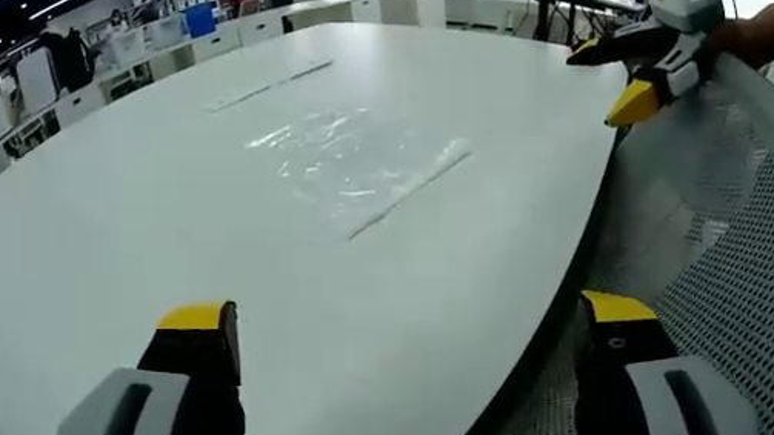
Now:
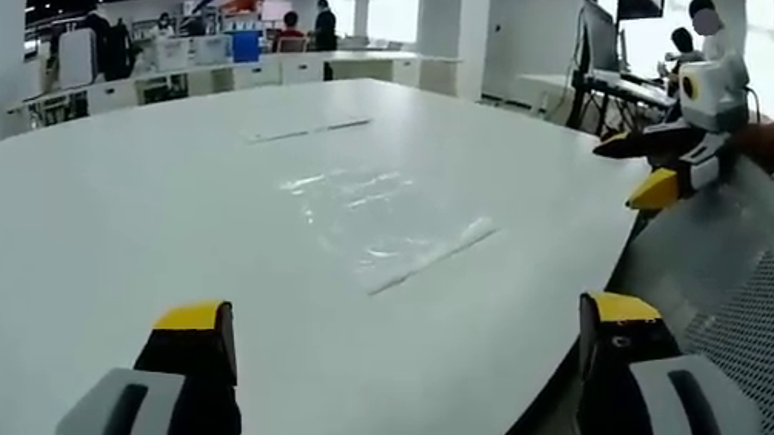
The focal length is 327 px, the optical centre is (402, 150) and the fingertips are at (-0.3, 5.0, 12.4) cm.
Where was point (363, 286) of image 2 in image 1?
[342, 231]
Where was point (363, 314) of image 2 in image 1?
[346, 260]
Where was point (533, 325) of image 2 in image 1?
[524, 246]
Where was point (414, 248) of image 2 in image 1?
[390, 182]
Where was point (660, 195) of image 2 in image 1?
[640, 109]
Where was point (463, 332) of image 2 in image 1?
[452, 263]
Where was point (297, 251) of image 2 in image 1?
[273, 208]
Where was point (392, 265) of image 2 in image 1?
[369, 204]
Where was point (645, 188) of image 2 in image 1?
[622, 104]
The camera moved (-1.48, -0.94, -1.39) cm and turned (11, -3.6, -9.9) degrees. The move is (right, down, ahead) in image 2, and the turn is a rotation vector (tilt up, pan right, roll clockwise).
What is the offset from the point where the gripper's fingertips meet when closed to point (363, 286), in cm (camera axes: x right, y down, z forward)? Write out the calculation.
Same point in image 1: (342, 231)
Lens distortion: small
Corrected for the turn = (342, 231) rotated by (-11, 3.6, 9.9) degrees = (340, 289)
Shift in x = 340 - 363 = -23 px
Pixels from centre = 340 - 402 = -62 px
Depth = (focal length × move right - pixels from centre × move ahead) / shift = (327 × (-1.48) - (-62) × (-1.39)) / (-23) = (-483.96 - 86.18) / (-23) = -570.14 / (-23) = 24.8 cm
Right of the camera ≈ -3.2 cm
Down from the camera ≈ 11.1 cm
From the fingertips = (right, down, depth) - fingertips = (-3.2, 11.1, 24.8) - (-0.3, 5.0, 12.4) = (-2.9, 6.1, 12.4) cm
If I closed now, would that point be between the fingertips? no
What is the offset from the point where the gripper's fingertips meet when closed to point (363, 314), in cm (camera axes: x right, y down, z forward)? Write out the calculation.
Same point in image 1: (346, 260)
Lens distortion: significant, but it mostly cancels in the depth
Corrected for the turn = (346, 260) rotated by (-11, 3.6, 9.9) degrees = (338, 323)
Shift in x = 338 - 363 = -25 px
Pixels from centre = 338 - 402 = -64 px
Depth = (focal length × move right - pixels from centre × move ahead) / shift = (327 × (-1.48) - (-64) × (-1.39)) / (-25) = (-483.96 - 88.96) / (-25) = -572.92 / (-25) = 22.9 cm
Right of the camera ≈ -3.0 cm
Down from the camera ≈ 12.7 cm
From the fingertips = (right, down, depth) - fingertips = (-3.0, 12.7, 22.9) - (-0.3, 5.0, 12.4) = (-2.7, 7.7, 10.5) cm
If I closed now, would that point be between the fingertips? no
